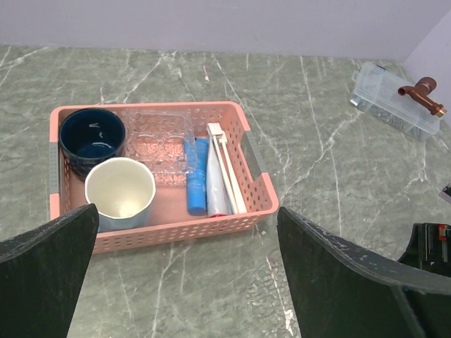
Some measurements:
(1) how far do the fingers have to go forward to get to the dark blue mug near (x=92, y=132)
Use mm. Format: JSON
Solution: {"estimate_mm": 267}
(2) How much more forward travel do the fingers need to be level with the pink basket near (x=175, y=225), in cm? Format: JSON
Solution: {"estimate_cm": 12.0}
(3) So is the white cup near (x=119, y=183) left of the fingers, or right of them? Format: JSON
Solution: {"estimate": "left"}
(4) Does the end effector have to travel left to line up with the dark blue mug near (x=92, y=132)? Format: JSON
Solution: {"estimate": true}
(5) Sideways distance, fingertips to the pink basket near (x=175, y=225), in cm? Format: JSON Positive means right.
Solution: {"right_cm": -2.5}
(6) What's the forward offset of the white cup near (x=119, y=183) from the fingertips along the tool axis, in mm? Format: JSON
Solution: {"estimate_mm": 162}
